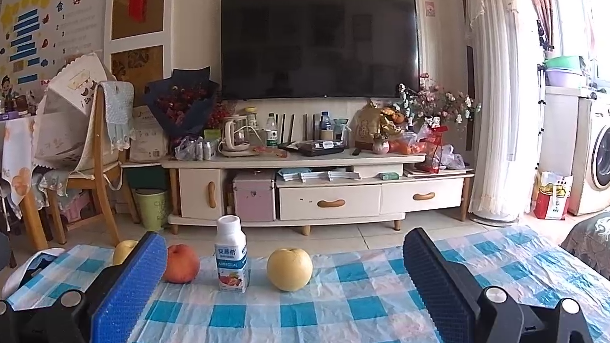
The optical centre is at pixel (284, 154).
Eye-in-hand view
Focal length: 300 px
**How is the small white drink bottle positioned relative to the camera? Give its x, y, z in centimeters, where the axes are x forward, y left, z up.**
47.5, 9.2, -17.2

